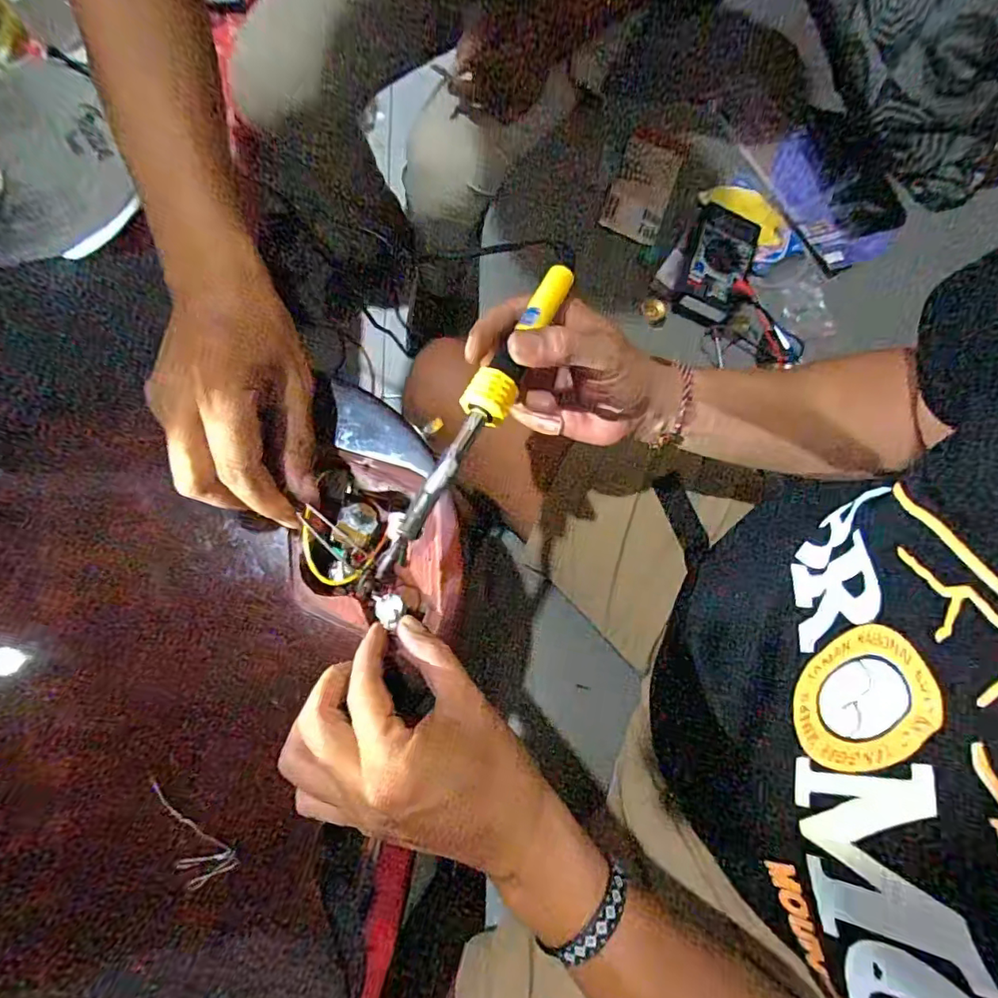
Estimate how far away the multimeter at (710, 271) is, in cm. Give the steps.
Edge pixels: (733, 212), (695, 322)
True size across the view ≈ 13.0 cm
Size in pixels = √((733 − 695)² + (322 − 212)²) = 116 px
Focal length ≈ 540 px
Depth = focal length × true size / size in pixels = 540 × 13.0 / 116 = 60.5 cm
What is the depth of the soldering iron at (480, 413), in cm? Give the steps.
Edge pixels: (570, 268), (366, 593)
True size across the view ≈ 20.6 cm
Size in pixels = √((570 − 366)² + (593 − 268)²) = 384 px
Depth = focal length × true size / size in pixels = 540 × 20.6 / 384 = 29.0 cm
